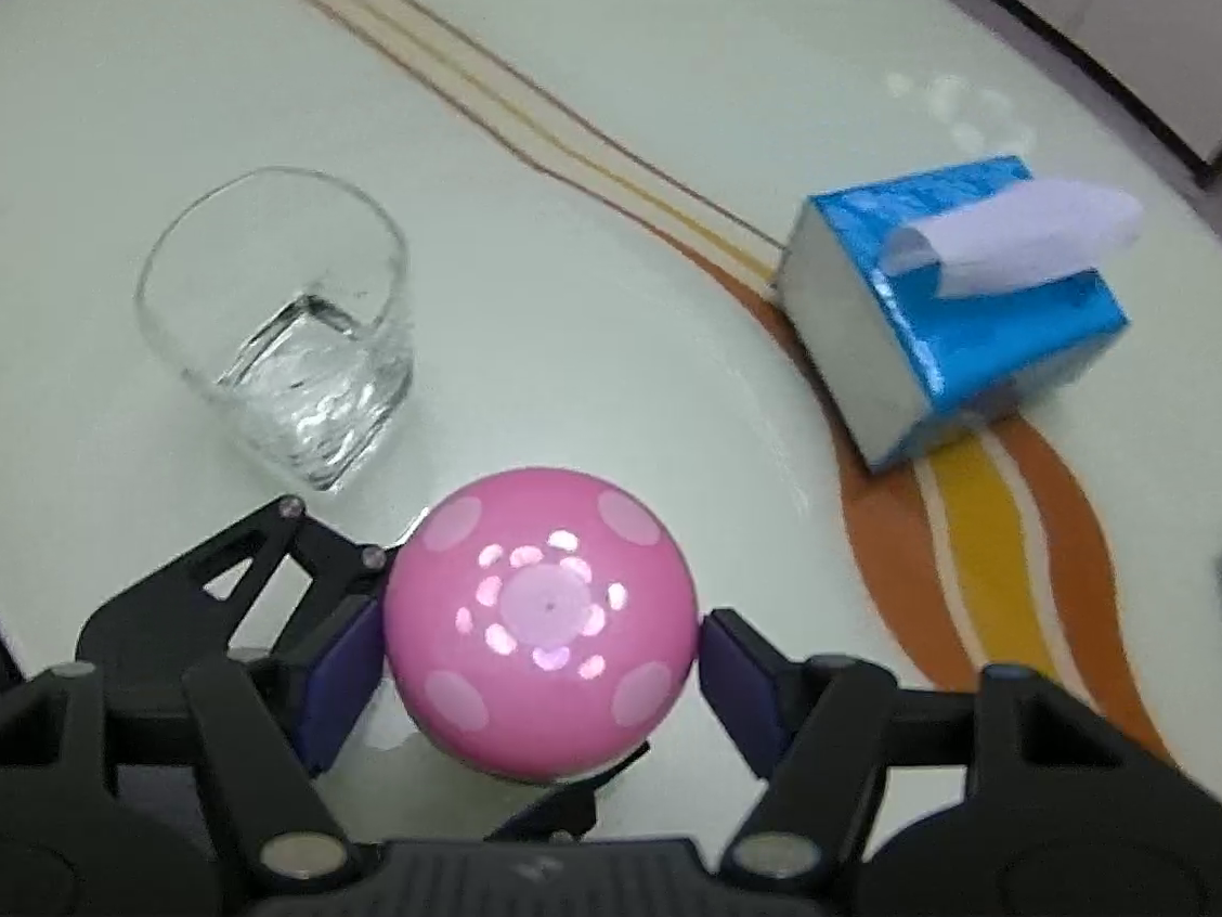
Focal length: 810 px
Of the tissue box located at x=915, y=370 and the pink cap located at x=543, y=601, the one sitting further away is the tissue box.
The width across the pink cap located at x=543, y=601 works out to 5.5 centimetres.
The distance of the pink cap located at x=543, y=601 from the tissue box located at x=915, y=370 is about 19.2 centimetres.
